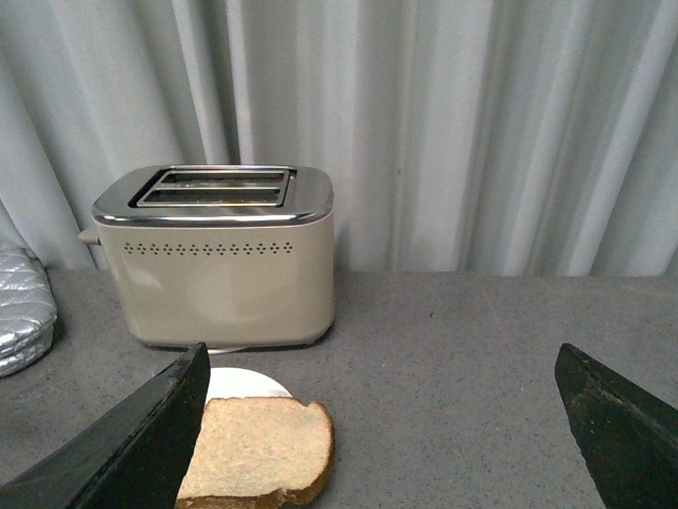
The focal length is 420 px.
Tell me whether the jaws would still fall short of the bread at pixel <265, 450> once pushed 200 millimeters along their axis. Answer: nope
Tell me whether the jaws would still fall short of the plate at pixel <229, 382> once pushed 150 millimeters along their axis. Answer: yep
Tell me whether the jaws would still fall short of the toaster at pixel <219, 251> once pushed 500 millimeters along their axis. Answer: nope
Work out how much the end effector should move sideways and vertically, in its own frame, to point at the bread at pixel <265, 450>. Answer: left by 0.073 meters, down by 0.257 meters
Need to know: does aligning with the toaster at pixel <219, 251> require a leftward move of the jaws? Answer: yep
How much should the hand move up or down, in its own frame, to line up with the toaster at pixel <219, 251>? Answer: down by 0.136 meters
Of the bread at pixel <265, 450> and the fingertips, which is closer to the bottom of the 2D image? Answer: the bread at pixel <265, 450>
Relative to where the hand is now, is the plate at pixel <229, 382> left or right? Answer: left
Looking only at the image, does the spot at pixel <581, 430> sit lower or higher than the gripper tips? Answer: lower
